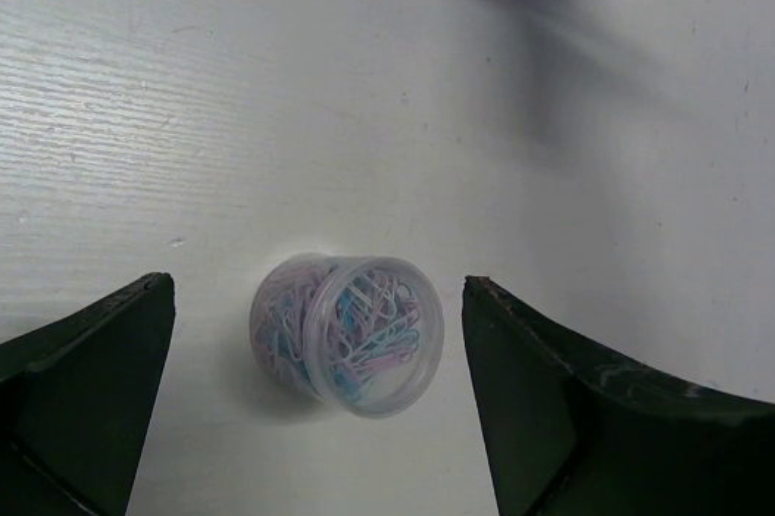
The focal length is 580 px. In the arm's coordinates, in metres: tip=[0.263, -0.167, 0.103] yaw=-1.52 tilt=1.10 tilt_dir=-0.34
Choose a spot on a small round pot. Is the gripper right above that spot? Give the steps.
Small round pot: at (347, 332)
Spot straight below the gripper: (181, 282)
Offset right in the picture ≈ 0.043 m
Offset up in the picture ≈ -0.018 m
Picture right, in the arm's axes = (cos(yaw), sin(yaw)) = (cos(-1.52), sin(-1.52)) = (0.051, -0.999)
Picture up, in the arm's axes = (-sin(yaw), cos(yaw)) = (0.999, 0.051)
Move = offset right × picture right + offset up × picture up = 0.043 × (0.051, -0.999) + (-0.018) × (0.999, 0.051) = (-0.016, -0.044) m
New position = tip + move = (0.263, -0.167) + (-0.016, -0.044) = (0.247, -0.211) m
Length of the move = √((-0.016)² + (-0.044)²) = 0.047 m
Lined up (within 0.02 m)? 0.047 ≥ 0.02, so no
